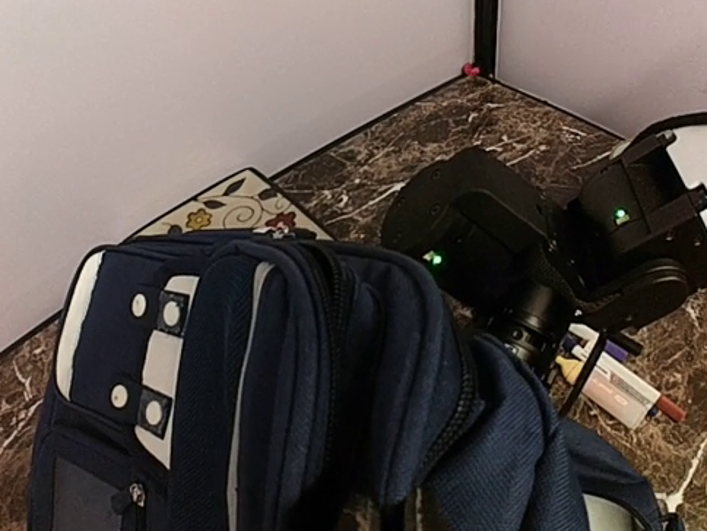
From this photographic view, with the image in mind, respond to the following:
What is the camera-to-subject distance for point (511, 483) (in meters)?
0.089

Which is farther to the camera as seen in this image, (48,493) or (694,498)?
(694,498)

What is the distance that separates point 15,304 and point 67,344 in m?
0.485

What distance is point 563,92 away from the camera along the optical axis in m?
0.776

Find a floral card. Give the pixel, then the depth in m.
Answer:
[227,202], 0.628 m

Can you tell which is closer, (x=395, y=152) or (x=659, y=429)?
(x=659, y=429)

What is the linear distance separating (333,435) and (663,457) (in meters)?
0.392

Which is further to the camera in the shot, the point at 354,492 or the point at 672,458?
the point at 672,458

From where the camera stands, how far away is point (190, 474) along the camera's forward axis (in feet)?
0.345

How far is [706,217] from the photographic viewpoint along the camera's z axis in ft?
0.622

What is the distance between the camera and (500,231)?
22.4 centimetres

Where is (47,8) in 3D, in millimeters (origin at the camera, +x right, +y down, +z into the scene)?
(-311, -251, 392)

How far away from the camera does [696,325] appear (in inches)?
16.79

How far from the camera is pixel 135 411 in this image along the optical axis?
0.141 meters

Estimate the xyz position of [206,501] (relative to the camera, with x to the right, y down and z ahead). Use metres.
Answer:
(-0.033, 0.052, 0.101)

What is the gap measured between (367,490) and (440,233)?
155 mm

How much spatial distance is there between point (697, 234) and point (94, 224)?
1.981 ft

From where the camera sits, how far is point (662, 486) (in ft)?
1.092
